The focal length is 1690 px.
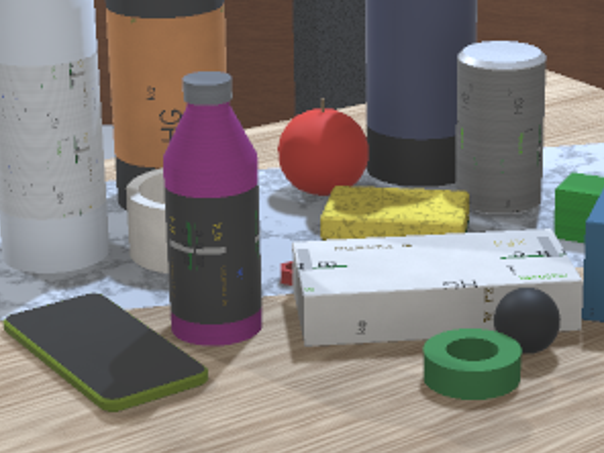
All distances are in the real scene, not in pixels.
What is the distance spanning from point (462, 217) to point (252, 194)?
21.1 centimetres

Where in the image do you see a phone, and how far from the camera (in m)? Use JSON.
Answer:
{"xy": [105, 351], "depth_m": 1.056}

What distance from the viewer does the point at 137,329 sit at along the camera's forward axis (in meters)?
1.085

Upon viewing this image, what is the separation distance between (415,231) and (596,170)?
23.2cm

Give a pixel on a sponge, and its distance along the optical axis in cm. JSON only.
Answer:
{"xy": [392, 213], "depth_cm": 121.8}

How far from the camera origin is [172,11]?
1.229 metres

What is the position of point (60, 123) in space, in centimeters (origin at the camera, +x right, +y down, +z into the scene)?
(-16.3, -7.0, 115.6)

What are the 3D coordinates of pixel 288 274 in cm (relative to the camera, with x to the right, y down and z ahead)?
(-0.9, 3.3, 116.2)

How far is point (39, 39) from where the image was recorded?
113.2 centimetres

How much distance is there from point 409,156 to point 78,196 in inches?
11.19

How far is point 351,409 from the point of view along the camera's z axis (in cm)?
99.6

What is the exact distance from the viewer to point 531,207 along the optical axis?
1.276m

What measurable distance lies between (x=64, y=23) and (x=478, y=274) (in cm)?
32.2

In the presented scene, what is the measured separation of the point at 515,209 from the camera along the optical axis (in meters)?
1.269

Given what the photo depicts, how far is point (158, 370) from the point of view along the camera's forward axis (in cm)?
103.0

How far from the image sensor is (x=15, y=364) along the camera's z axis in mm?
1062
